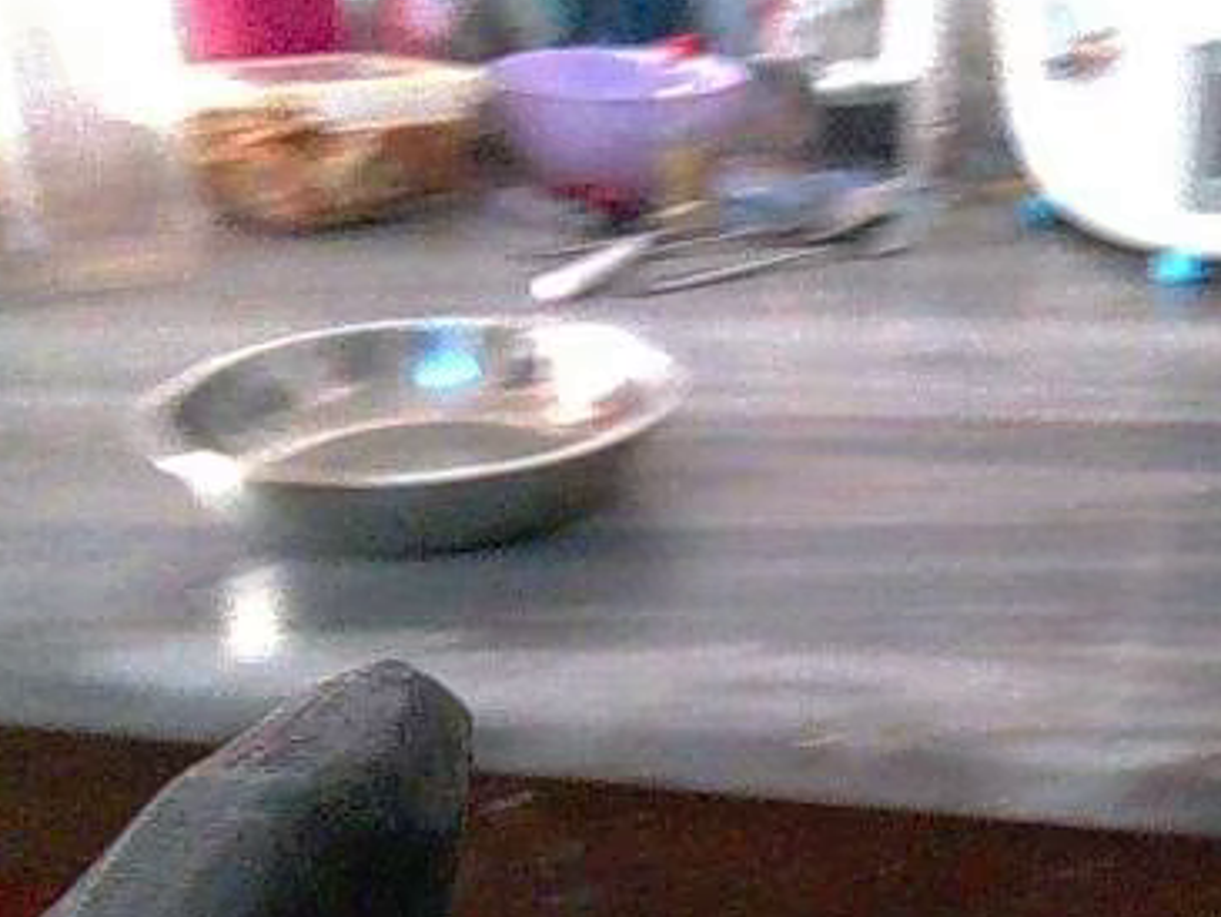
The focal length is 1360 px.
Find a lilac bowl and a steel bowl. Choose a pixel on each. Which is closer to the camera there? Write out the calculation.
Lilac bowl: at (593, 115), depth ≈ 72.3 cm
Steel bowl: at (423, 433), depth ≈ 39.8 cm
Depths: 39.8 < 72.3
Answer: steel bowl
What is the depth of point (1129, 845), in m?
0.269
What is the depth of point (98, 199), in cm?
58.7
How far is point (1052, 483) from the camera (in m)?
0.373
